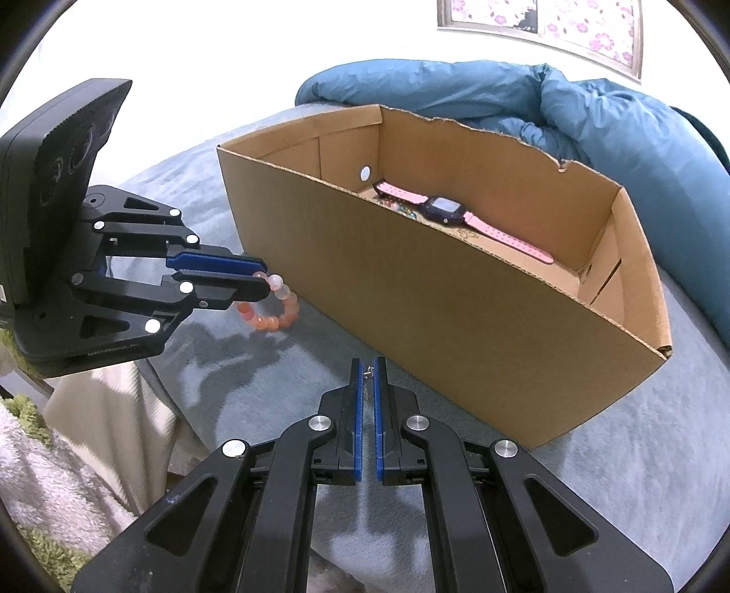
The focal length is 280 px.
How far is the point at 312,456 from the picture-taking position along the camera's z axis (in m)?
0.068

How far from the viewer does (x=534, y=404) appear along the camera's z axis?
0.110 m

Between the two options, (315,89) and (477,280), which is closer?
(477,280)

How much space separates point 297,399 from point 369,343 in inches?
2.37

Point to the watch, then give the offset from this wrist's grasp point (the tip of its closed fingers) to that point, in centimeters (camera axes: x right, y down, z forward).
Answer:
(445, 208), offset (7.8, -13.8, 16.1)

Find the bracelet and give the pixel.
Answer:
[273, 310]

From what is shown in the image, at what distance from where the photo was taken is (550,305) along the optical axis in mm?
77

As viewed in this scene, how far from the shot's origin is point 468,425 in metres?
0.151

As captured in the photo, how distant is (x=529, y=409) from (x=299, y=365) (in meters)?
0.141

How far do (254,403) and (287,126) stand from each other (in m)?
0.236

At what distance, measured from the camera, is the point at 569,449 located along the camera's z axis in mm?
132

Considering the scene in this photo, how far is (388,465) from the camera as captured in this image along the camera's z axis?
0.216ft

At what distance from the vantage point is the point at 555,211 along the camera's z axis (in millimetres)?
232

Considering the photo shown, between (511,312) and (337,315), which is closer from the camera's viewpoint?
(511,312)

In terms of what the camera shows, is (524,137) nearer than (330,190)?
No

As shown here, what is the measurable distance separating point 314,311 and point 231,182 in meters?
0.122

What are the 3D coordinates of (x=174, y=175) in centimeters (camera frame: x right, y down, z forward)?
(-40.2, -25.2, 41.8)

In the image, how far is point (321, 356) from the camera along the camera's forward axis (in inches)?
7.23

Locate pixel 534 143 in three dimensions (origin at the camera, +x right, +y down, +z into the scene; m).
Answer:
(0.361, -0.349, 0.477)
